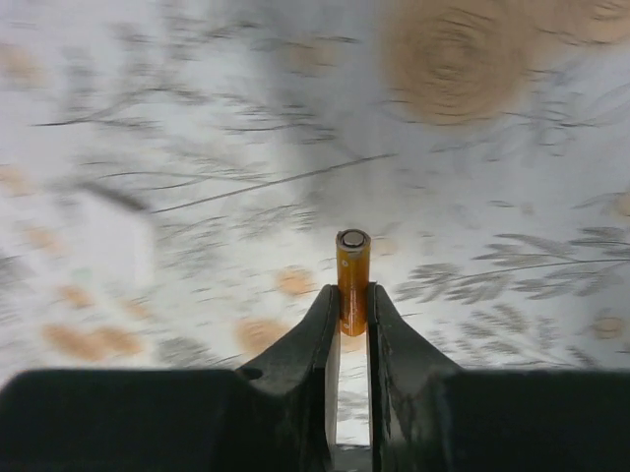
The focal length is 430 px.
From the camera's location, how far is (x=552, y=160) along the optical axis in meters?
0.128

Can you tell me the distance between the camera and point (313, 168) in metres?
0.155

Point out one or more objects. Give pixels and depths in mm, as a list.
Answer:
- slender orange battery (352, 273): 129 mm

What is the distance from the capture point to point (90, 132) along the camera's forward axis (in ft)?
0.565

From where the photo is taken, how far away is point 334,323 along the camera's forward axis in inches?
4.16

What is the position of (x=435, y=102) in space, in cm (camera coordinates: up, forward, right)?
(4.1, 12.7, 3.7)

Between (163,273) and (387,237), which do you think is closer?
(387,237)

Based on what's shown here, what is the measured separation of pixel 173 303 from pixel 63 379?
0.669 ft

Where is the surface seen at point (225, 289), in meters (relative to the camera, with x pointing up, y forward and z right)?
(-0.026, 0.213, -0.043)

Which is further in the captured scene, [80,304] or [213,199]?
[80,304]

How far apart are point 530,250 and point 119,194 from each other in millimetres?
169

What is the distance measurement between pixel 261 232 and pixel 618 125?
0.133 m

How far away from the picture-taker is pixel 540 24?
0.107 m

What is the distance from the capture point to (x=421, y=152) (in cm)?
13.9

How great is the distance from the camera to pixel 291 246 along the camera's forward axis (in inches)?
7.16

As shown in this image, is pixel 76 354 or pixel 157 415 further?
pixel 76 354

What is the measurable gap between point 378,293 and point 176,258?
4.53 inches

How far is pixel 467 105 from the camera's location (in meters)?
0.125
